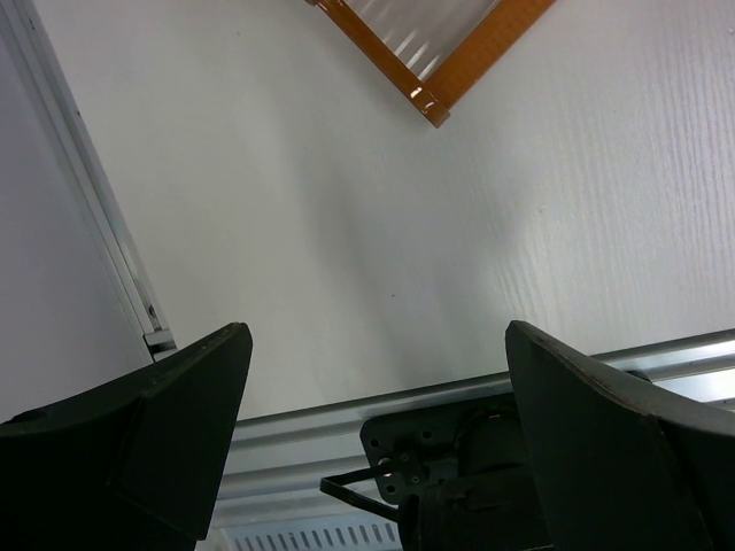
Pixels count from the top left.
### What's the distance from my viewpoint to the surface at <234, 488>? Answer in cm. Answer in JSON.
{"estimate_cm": 37.9}

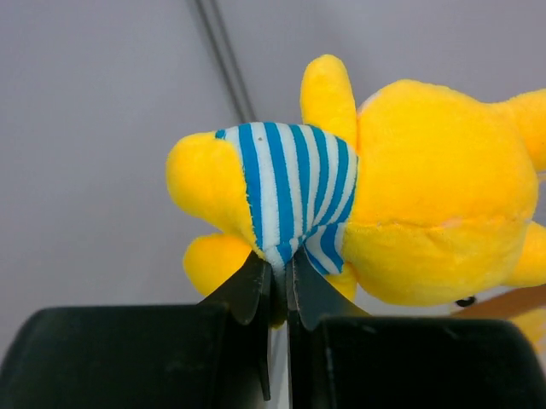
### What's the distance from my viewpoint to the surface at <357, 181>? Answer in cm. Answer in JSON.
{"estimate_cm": 13.9}

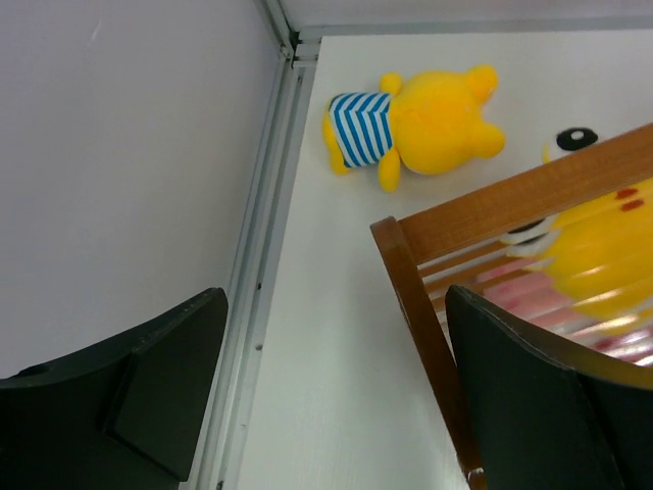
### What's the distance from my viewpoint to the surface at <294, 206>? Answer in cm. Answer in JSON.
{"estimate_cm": 50.6}

